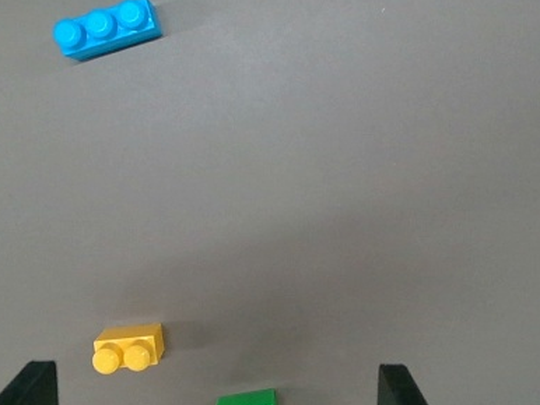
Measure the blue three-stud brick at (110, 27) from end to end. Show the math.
Real size ≈ 9.7 cm
Edges: (59, 44), (156, 14)
Apparent size = √((156 - 59)² + (44 - 14)²) = 102 px
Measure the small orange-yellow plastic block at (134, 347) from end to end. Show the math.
Real size ≈ 6.7 cm
Edges: (94, 352), (162, 345)
Apparent size = √((162 - 94)² + (352 - 345)²) = 68 px
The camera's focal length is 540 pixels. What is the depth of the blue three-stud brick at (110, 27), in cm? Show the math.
Depth = focal length × real size / apparent size = 540 × 9.7 / 102 = 51.4 cm
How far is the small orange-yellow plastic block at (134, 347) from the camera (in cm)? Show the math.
Depth = focal length × real size / apparent size = 540 × 6.7 / 68 = 53.2 cm
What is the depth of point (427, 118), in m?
0.56
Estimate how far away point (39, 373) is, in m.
0.15
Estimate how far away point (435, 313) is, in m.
0.57
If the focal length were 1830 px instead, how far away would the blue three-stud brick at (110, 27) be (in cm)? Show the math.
Depth = focal length × real size / apparent size = 1830 × 9.7 / 102 = 174.0 cm
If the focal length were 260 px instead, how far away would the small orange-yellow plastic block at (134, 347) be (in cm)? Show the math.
Depth = focal length × real size / apparent size = 260 × 6.7 / 68 = 25.6 cm
